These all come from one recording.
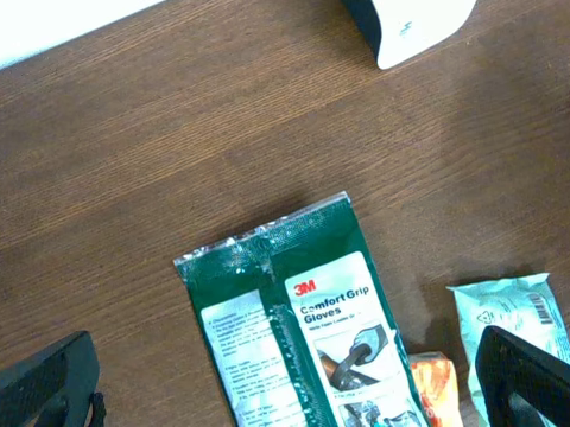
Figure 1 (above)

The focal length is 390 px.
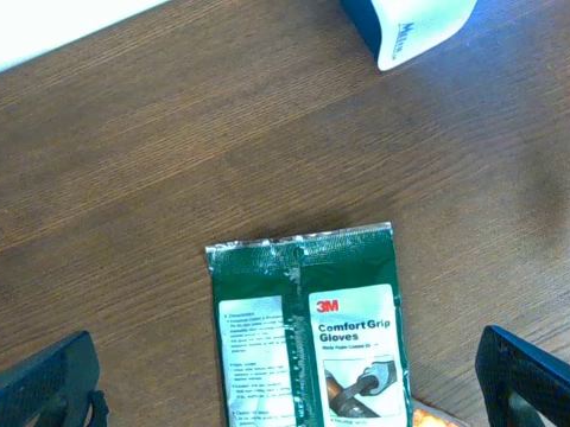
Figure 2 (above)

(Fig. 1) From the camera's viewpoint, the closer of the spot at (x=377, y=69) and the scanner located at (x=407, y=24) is the scanner located at (x=407, y=24).
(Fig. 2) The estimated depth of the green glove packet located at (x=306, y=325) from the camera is 11.0in.
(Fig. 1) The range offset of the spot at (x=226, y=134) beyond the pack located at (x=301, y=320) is 1.9in.
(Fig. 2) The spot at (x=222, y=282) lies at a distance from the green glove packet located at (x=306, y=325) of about 2.8in.
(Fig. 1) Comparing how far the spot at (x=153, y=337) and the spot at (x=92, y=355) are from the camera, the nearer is the spot at (x=92, y=355).
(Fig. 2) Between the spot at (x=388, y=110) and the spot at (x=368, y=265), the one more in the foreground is the spot at (x=368, y=265).
